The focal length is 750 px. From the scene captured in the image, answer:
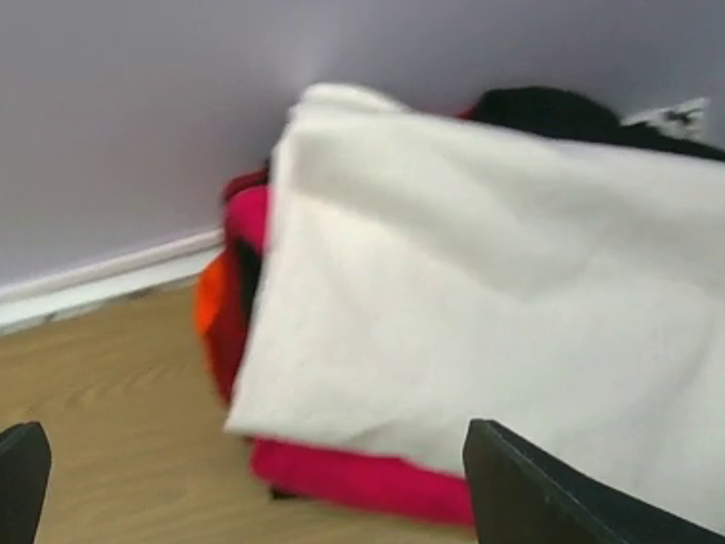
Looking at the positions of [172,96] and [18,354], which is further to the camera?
[18,354]

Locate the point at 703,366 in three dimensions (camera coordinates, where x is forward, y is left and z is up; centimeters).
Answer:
(37.8, -16.5, -4.7)

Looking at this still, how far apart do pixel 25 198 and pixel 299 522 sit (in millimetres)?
258

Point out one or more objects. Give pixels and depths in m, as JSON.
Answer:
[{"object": "black t-shirt", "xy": [543, 109], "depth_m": 0.456}]

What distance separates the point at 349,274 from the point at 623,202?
5.17 inches

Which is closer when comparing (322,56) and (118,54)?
(118,54)

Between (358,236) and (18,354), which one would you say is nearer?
(358,236)

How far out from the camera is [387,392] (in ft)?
1.157

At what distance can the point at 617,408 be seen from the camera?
14.43 inches

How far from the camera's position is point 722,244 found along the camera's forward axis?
374 millimetres

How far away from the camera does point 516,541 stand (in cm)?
12.0

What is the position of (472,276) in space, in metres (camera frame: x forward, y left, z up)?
(0.370, -0.052, -0.003)

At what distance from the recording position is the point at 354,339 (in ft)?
1.173

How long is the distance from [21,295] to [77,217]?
0.087m

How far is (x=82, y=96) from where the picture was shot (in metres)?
0.385

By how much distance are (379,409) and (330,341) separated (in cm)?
4.0

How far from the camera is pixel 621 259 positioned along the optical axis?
376 millimetres

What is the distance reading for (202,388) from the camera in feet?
1.546
